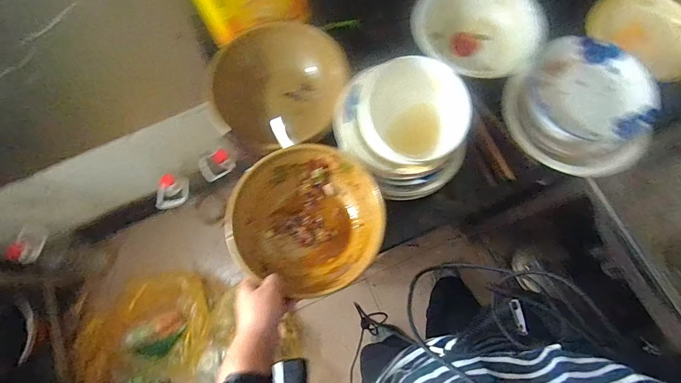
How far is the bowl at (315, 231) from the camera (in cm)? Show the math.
Opposite edges: (224, 221), (386, 221)
Real size ≈ 25.0 cm
Size in the image = 386 − 224 = 162 px
Focal length ≈ 350 px
Depth = focal length × real size / size in the image = 350 × 25.0 / 162 = 54.0 cm
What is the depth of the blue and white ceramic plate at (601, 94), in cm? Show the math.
Opposite edges: (527, 86), (658, 87)
Real size ≈ 21.6 cm
Size in the image = √((658 − 527)² + (87 − 86)²) = 131 px
Depth = focal length × real size / size in the image = 350 × 21.6 / 131 = 57.7 cm
